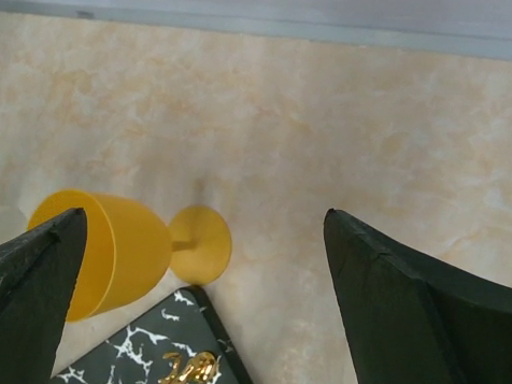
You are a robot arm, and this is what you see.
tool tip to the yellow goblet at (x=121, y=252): 0.122 m.
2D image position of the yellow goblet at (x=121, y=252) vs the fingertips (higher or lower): Lower.
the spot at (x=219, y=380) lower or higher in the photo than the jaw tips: Lower.
